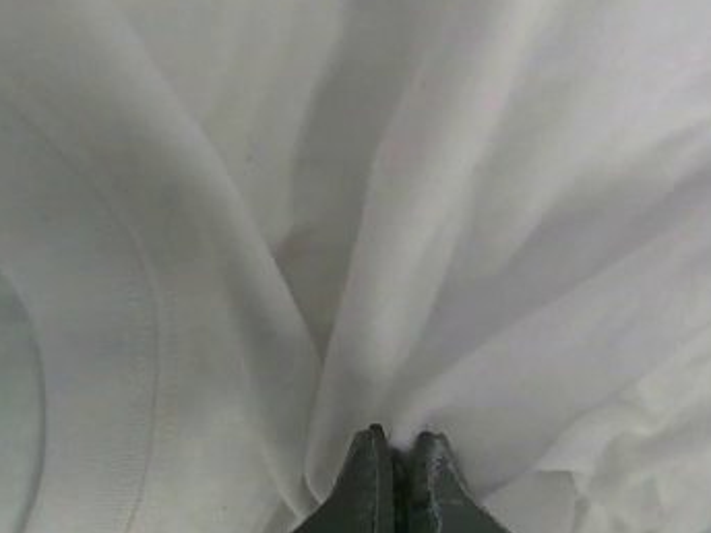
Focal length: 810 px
(1) How far back is the point at column 621, row 393 relative to the point at column 65, row 496, as seen by the camera? Answer in a sentence.
Solution: Relative to the camera, the point at column 621, row 393 is deeper than the point at column 65, row 496 by 0.112 meters.
(2) Figure out whether the point at column 707, row 178 or the point at column 331, row 120 is nearer the camera. Answer in a sentence.
Solution: From the camera's viewpoint, the closer of the point at column 331, row 120 and the point at column 707, row 178 is the point at column 331, row 120.
(3) What distance is the point at column 96, row 284 from the camera at? Answer in a sentence.
Solution: The distance between the lens and the point at column 96, row 284 is 0.132 meters.
(4) is the point at column 306, row 461 further away than 0.09 meters from cam
Solution: yes
